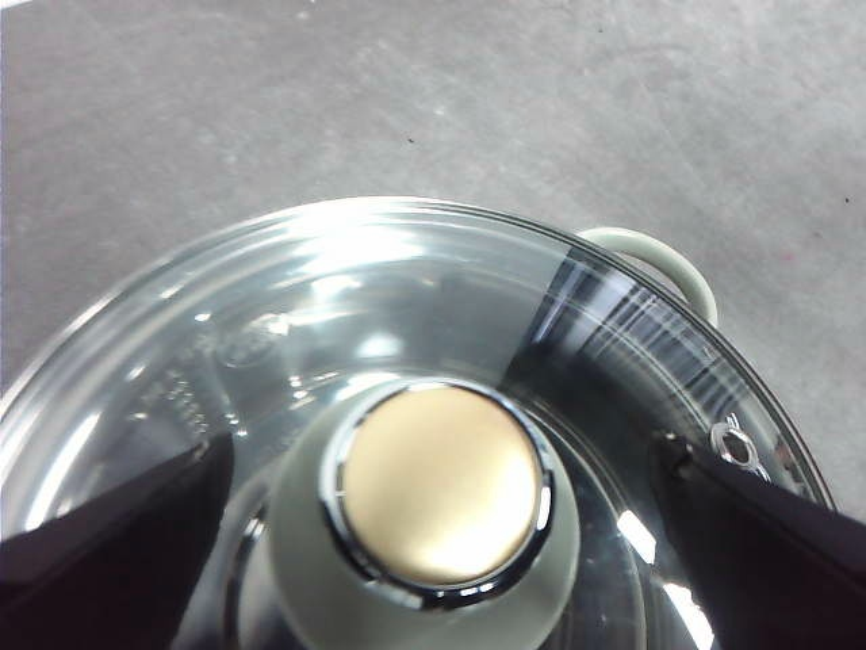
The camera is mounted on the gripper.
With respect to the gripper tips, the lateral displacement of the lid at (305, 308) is 5.2cm to the left.
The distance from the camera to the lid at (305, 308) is 23.0cm.
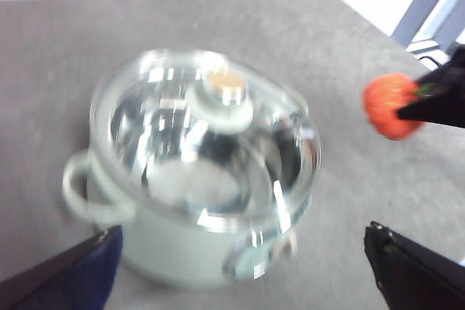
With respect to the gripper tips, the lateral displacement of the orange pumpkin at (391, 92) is 17.6cm to the right.
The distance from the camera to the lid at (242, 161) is 50.0cm.
